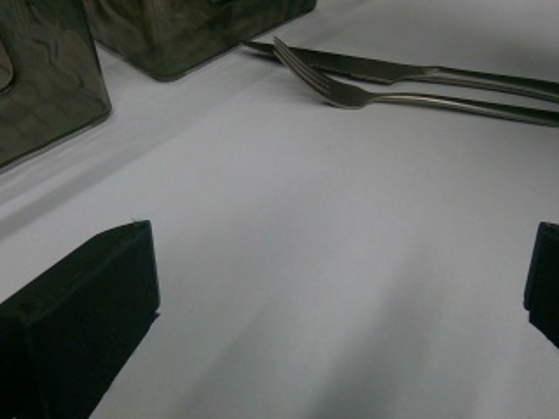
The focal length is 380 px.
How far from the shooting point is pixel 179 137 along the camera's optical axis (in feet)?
0.629

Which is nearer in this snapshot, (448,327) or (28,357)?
(28,357)

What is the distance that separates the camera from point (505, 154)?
0.206 m

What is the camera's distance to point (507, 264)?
0.160m

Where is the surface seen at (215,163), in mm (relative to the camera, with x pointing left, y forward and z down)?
(30, 183, -22)

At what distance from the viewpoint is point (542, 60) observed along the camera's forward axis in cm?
28.0

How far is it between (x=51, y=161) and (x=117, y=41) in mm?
83

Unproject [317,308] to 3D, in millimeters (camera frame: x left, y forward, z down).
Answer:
(-14, 142, 37)

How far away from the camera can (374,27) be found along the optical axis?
11.27 inches

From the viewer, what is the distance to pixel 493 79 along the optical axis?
24.1 centimetres

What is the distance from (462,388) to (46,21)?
20.1 cm

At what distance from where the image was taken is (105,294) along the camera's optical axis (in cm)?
6.9

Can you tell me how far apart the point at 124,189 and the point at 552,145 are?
0.778ft

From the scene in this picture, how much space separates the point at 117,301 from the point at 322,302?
0.086 metres

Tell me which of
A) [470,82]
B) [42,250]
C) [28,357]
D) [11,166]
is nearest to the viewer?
[28,357]

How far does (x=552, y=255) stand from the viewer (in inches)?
2.84
